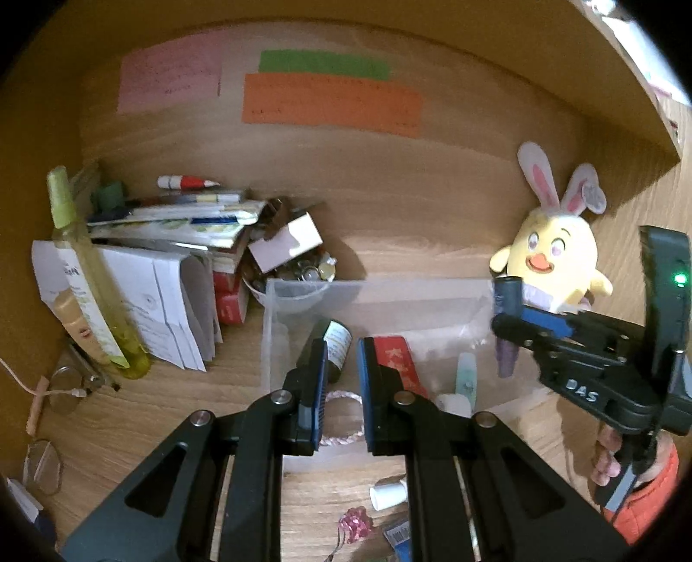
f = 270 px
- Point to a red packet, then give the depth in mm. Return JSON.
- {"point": [395, 357], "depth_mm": 271}
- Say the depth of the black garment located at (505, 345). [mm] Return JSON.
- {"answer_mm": null}
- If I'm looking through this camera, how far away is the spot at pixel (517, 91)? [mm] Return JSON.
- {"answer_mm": 246}
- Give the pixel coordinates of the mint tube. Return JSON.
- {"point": [467, 376]}
